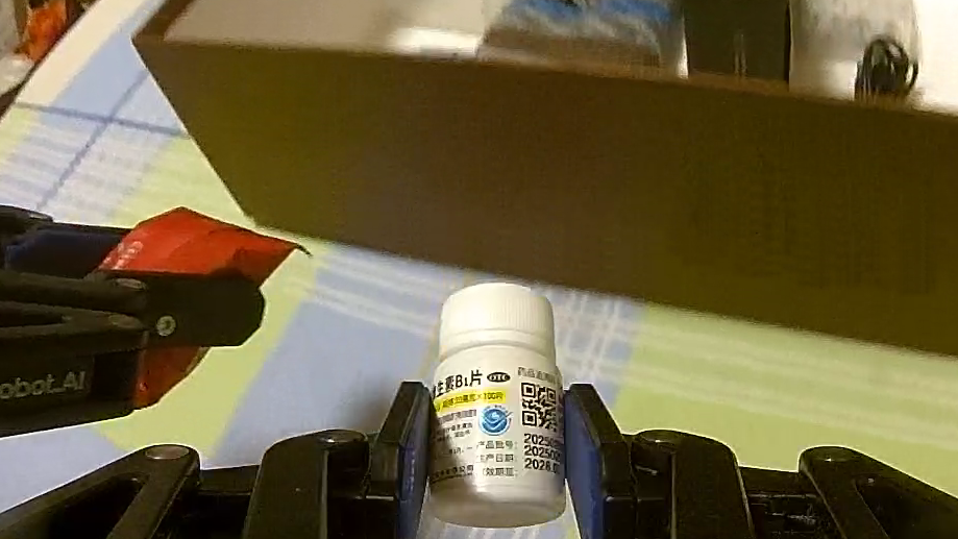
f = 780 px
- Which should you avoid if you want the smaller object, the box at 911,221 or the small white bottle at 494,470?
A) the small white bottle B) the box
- B
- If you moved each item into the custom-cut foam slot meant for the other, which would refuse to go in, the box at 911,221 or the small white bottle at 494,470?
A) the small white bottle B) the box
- B
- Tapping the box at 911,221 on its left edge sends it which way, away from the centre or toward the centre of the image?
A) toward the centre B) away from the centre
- B
